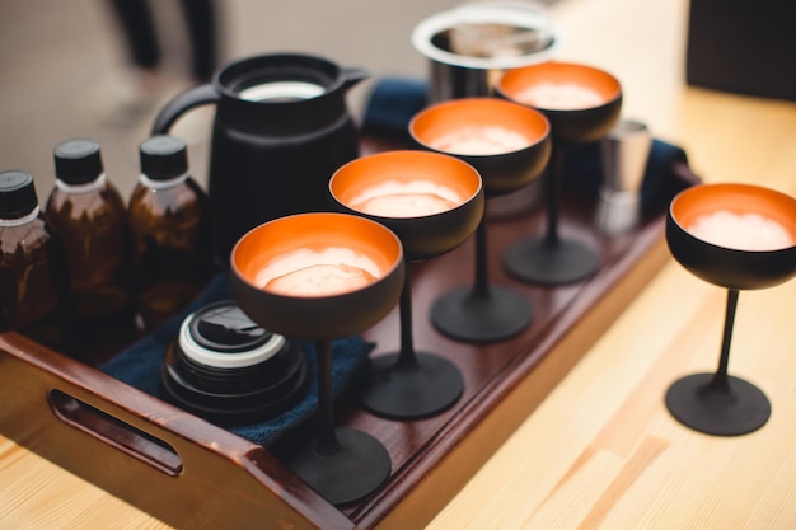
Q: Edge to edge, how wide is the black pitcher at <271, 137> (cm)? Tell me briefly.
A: About 15.6 centimetres across.
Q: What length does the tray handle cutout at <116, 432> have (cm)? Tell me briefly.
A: Approximately 9.7 centimetres.
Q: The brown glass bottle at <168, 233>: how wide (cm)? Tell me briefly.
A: 5.6 centimetres, roughly.
